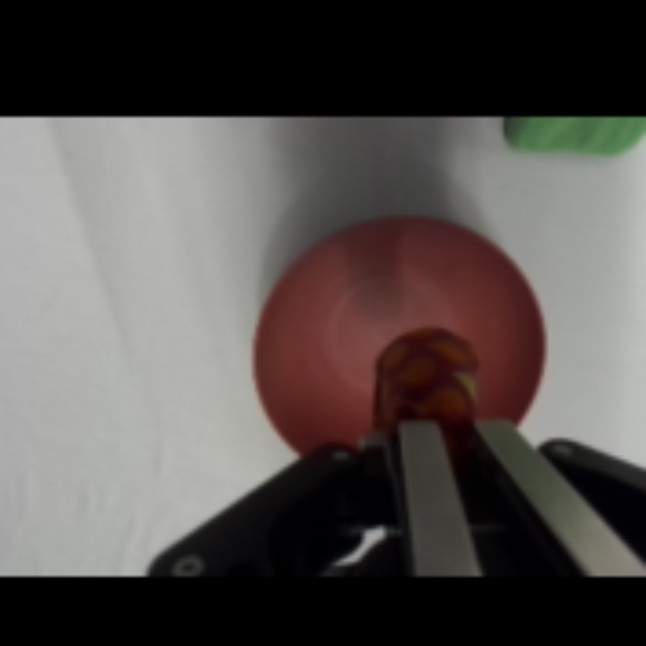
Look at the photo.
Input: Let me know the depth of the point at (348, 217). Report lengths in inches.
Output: 11.7in
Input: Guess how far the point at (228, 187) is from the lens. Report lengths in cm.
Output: 29.3cm
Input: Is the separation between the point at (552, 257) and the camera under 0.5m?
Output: yep
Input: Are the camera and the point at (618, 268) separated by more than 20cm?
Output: yep
